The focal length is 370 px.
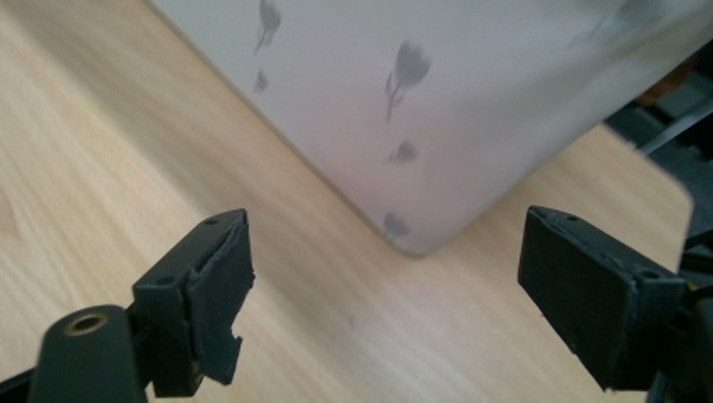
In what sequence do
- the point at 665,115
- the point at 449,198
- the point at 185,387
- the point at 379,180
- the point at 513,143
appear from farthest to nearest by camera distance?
the point at 665,115, the point at 379,180, the point at 449,198, the point at 513,143, the point at 185,387

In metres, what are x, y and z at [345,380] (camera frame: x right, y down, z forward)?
(-0.006, 0.099, 0.201)

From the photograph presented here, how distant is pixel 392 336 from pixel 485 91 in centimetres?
14.9

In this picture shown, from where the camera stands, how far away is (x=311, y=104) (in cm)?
22.1

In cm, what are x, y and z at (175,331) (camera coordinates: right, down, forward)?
(-3.2, 2.3, 6.4)

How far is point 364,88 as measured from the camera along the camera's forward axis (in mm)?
187

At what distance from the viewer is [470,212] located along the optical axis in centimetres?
19.6

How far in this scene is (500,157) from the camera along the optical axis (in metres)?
0.163

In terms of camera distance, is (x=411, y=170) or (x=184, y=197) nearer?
(x=411, y=170)

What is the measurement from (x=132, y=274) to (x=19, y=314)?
47 millimetres

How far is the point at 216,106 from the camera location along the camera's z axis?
0.873ft

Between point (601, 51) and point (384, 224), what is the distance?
149 mm

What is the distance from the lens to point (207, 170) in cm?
23.9

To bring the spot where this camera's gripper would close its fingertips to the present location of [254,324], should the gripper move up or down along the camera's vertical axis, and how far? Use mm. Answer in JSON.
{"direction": "down", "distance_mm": 62}

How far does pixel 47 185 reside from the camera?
20.4 centimetres

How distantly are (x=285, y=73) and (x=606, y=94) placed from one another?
167 mm

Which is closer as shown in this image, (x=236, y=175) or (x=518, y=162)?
(x=518, y=162)

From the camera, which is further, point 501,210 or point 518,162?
point 501,210

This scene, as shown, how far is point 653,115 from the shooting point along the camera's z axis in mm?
1758

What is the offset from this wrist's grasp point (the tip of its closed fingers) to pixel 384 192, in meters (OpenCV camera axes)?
(0.008, -0.012, 0.108)

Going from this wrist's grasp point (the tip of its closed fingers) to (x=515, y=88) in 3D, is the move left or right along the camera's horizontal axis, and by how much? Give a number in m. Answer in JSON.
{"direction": "right", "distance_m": 0.053}

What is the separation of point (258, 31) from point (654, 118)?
2.175 meters

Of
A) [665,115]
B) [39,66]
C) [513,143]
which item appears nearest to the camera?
[513,143]

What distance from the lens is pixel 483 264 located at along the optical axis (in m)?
0.265

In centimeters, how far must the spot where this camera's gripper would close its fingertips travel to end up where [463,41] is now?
8.2

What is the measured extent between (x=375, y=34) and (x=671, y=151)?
7.237 ft

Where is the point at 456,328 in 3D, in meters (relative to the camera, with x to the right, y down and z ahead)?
(0.065, 0.082, 0.235)
